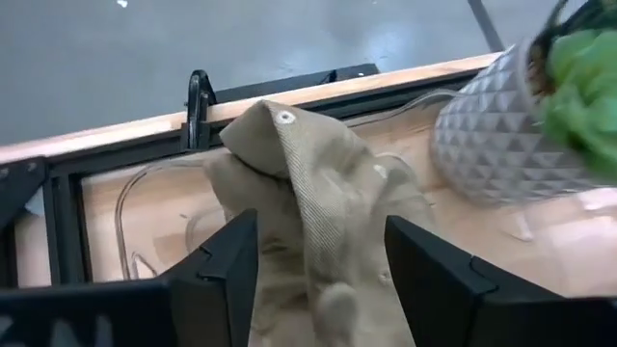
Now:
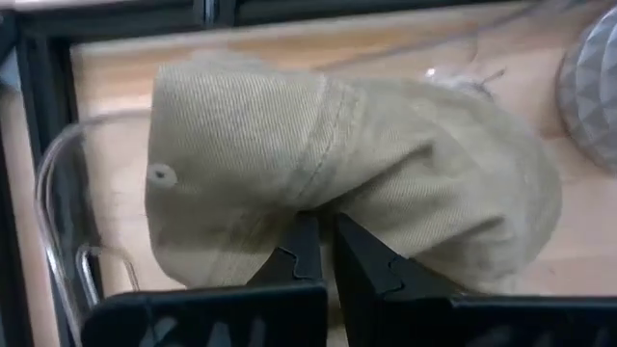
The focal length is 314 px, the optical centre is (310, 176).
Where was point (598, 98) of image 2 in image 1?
[452, 160]
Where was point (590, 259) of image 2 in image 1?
hidden
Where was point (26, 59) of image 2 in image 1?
[51, 191]
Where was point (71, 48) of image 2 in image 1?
[82, 180]
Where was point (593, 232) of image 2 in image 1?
[488, 251]
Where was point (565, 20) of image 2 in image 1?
[423, 117]
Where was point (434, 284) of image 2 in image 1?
on the gripper
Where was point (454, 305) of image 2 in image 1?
on the gripper
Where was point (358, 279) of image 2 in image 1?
on the gripper
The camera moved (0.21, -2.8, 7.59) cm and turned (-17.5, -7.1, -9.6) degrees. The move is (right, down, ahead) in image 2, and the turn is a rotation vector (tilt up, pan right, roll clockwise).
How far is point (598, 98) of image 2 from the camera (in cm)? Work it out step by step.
Match in image 1: (452, 160)
Lens distortion: small
With the camera's turn undone = (452, 160) rotated by (17.5, 7.1, 9.6) degrees = (521, 86)
Disparity in x = 521 - 598 = -77 px
Pixels from centre = 521 - 310 = 211 px
Depth = (focal length * move right - pixels from centre * move ahead) / disparity = (314 * 0.21 - 211 * 7.59) / (-77) = (65.94 - 1601.49) / (-77) = -1535.55 / (-77) = 19.9 cm
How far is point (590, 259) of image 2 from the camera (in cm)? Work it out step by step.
Match in image 1: hidden, so can't triangulate
Estimated depth ~ 23.3 cm
